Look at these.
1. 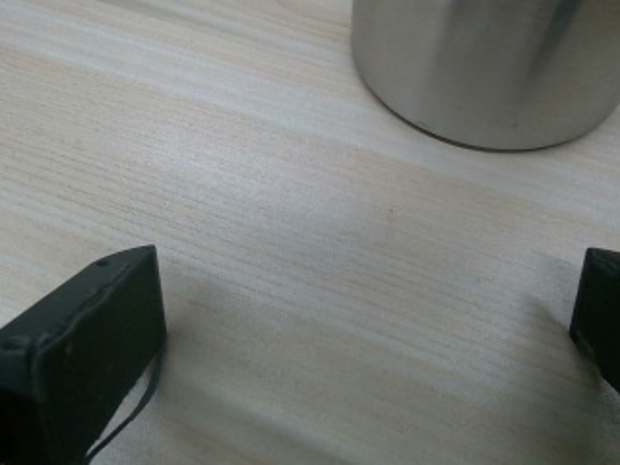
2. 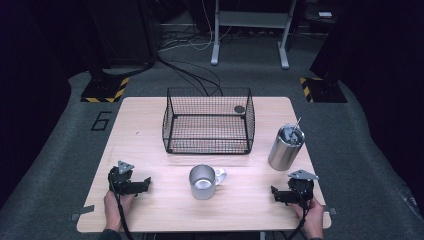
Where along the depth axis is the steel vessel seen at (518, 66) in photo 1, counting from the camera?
93 mm
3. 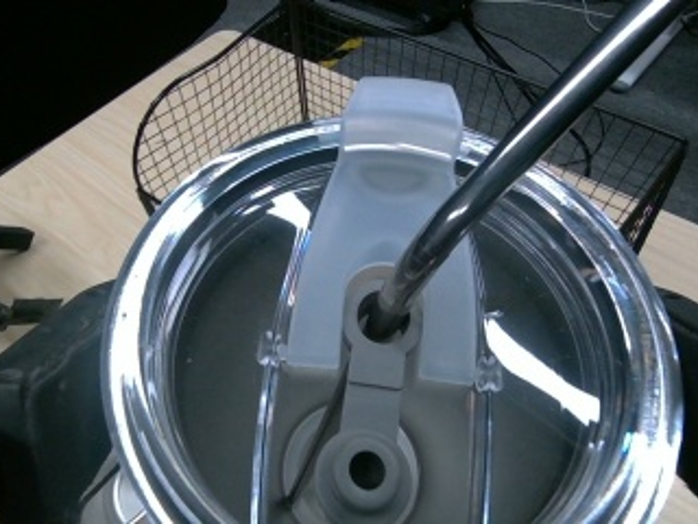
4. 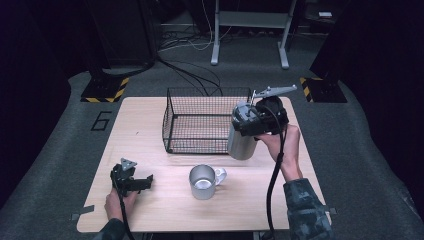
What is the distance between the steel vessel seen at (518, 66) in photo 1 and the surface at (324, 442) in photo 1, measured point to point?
93 mm
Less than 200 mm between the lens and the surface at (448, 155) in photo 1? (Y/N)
Y
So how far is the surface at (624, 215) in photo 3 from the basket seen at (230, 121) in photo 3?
439 mm
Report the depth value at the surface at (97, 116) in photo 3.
569 mm
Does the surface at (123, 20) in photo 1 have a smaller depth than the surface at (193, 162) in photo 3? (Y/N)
Y
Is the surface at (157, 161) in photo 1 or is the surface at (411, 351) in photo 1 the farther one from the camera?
the surface at (157, 161) in photo 1
